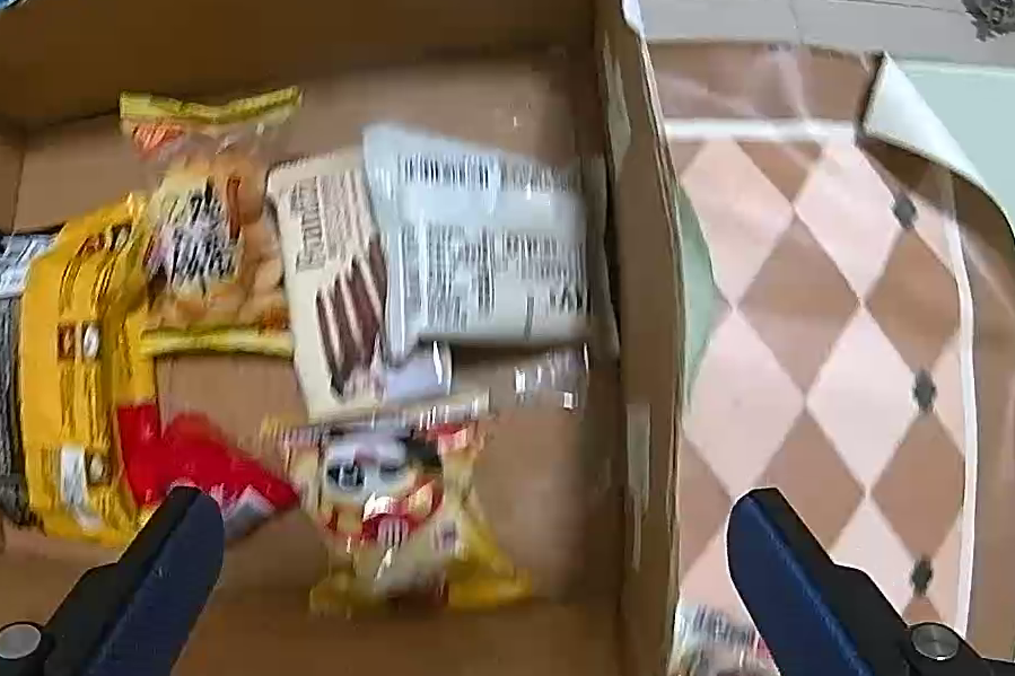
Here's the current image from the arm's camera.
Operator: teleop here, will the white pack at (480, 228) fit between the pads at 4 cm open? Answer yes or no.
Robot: no
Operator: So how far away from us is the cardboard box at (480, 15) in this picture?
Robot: roughly 26.9 cm
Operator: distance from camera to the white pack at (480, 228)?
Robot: roughly 24.3 cm
